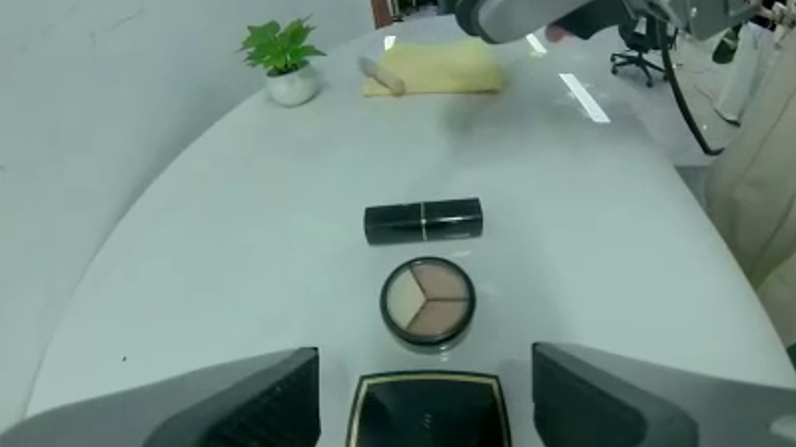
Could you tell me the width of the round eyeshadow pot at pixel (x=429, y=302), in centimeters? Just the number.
4.7
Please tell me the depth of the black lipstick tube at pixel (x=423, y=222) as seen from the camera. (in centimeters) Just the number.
18.0
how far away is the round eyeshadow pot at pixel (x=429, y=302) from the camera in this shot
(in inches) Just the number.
5.9
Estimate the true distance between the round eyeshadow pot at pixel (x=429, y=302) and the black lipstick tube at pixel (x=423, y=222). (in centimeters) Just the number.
5.0
